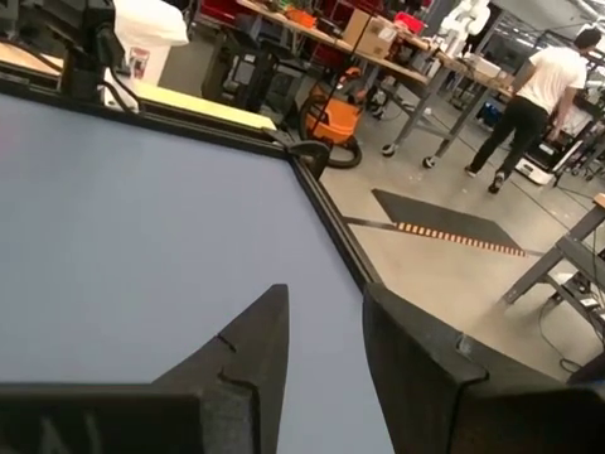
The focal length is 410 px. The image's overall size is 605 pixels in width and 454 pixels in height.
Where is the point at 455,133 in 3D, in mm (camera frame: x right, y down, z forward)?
(1366, -841, 3702)

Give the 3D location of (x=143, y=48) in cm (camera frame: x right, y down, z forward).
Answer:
(-81.3, -90.8, 202.6)

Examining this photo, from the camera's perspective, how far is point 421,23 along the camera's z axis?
11.658 feet

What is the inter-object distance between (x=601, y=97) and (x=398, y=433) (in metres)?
5.54

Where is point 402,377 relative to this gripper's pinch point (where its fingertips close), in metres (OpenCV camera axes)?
(0.014, 0.010, -0.031)

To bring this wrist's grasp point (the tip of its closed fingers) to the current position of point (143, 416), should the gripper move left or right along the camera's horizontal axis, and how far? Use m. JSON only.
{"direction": "left", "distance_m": 0.019}

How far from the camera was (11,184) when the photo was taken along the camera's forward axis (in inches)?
16.02

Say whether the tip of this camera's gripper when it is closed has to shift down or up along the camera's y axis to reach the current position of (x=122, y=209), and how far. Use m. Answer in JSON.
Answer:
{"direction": "up", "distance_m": 0.038}

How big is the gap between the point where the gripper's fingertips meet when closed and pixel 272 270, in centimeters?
39.1

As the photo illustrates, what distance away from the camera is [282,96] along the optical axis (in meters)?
2.86

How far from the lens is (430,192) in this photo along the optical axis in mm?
3234

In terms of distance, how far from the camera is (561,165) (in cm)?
450.5

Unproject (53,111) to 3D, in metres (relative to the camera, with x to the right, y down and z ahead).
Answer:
(-0.340, -0.157, 0.536)

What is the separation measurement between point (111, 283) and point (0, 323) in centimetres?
9.4

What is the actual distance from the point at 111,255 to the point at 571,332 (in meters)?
2.89

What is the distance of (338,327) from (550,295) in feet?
9.34

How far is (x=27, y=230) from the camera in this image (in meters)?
0.38

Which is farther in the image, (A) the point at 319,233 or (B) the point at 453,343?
(A) the point at 319,233

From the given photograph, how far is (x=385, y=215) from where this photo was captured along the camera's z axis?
2.58m

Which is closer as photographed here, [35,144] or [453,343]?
[453,343]

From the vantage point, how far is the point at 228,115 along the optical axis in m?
0.77

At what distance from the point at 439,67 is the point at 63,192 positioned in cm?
328.4

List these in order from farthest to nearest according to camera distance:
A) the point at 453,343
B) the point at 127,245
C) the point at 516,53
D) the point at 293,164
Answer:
the point at 516,53 > the point at 293,164 > the point at 127,245 > the point at 453,343

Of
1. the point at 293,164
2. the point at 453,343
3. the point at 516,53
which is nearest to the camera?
the point at 453,343

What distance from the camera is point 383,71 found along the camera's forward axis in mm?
3214

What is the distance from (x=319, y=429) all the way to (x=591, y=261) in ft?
7.50

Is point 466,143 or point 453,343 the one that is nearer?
point 453,343
